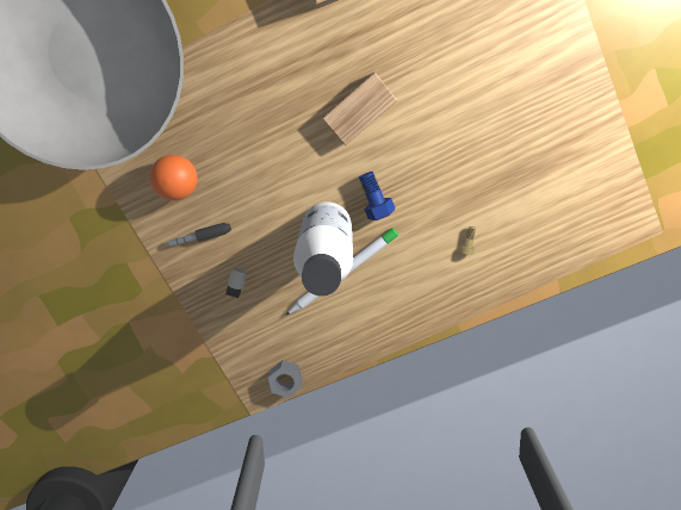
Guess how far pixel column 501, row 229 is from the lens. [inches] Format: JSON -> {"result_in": 23.0}
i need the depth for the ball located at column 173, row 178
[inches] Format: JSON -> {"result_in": 20.8}
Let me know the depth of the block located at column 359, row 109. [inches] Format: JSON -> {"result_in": 20.9}
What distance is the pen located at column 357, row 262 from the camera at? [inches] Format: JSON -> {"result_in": 23.0}
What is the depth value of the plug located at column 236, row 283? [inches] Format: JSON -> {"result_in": 23.1}
